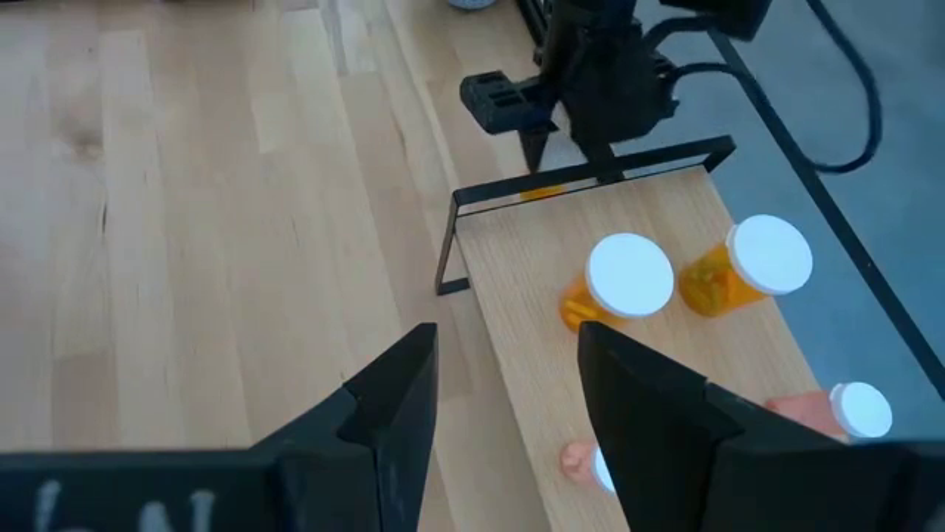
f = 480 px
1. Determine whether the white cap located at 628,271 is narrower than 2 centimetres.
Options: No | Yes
No
